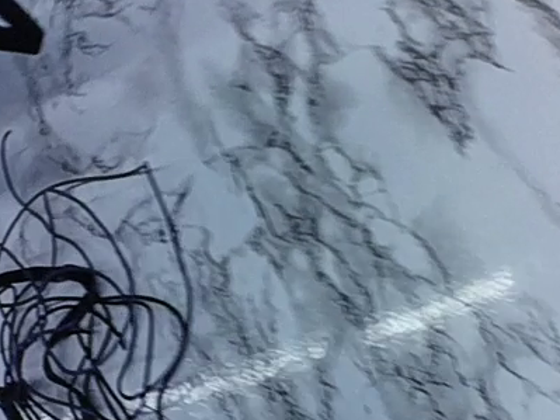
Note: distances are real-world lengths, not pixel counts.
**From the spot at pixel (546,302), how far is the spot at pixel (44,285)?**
0.246 m.

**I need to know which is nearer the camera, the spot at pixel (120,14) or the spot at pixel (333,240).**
The spot at pixel (333,240).

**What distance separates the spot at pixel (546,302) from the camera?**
0.196 m.

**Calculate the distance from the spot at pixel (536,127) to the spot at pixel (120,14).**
0.245 m.

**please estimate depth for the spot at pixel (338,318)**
0.208 m.

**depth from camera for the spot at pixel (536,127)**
0.219 m.

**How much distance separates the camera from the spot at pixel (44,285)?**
0.229 m.

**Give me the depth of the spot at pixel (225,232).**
0.225 m.

